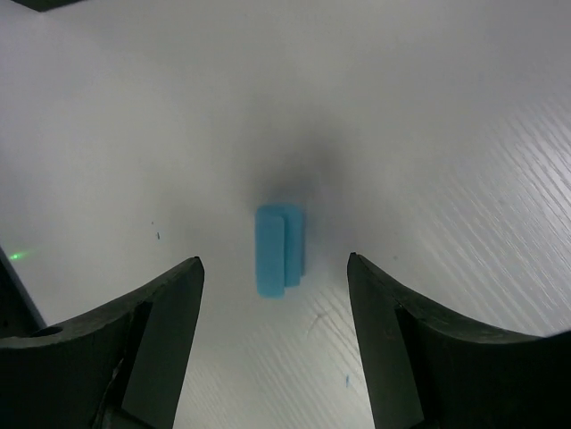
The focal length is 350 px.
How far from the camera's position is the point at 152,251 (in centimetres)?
21.6

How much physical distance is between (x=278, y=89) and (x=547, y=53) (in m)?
0.112

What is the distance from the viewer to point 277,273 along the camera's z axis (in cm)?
16.9

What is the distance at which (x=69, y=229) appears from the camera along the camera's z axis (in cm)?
24.0

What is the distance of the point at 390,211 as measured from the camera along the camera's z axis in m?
0.162

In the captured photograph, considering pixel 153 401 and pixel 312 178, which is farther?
pixel 312 178

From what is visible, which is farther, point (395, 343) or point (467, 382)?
point (395, 343)

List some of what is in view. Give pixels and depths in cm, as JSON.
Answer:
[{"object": "small blue block", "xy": [281, 250], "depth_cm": 16.7}]

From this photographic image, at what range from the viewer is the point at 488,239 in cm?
14.9

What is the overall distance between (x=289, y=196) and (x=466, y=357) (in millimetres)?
134

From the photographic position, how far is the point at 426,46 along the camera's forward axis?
0.488 ft

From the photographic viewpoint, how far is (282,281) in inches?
6.61

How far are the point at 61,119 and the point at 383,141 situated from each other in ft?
0.684

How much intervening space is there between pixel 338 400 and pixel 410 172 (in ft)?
0.401

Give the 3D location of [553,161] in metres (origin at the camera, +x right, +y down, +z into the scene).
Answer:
(0.105, -0.022, 0.137)

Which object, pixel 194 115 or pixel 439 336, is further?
pixel 194 115

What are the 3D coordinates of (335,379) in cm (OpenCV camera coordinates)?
(2.5, 8.4, 18.2)

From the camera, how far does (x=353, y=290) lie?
137mm
